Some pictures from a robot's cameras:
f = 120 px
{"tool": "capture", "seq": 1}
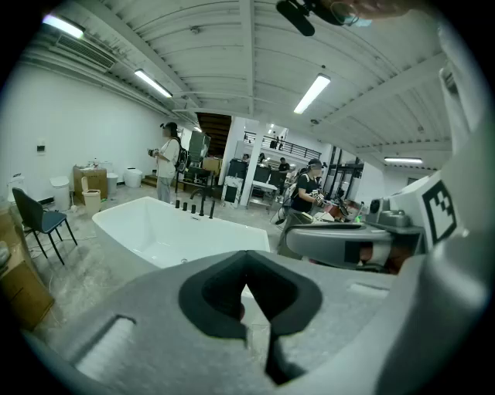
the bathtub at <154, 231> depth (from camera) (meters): 1.18
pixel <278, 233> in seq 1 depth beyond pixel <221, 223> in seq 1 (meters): 1.33
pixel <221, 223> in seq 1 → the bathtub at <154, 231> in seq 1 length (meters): 0.89
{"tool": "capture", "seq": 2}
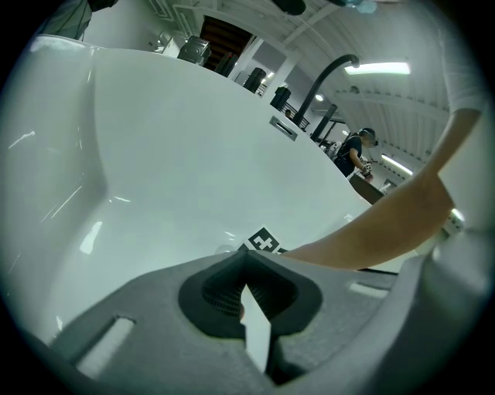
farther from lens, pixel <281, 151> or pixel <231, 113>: pixel <281, 151>
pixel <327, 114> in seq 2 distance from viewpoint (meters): 0.37
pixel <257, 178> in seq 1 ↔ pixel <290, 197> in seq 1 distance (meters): 2.26
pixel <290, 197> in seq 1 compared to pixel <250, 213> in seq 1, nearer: pixel <290, 197> in seq 1
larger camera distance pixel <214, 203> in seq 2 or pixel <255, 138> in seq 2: pixel <214, 203> in seq 2
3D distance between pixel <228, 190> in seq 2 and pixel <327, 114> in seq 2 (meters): 0.51
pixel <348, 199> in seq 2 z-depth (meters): 0.59
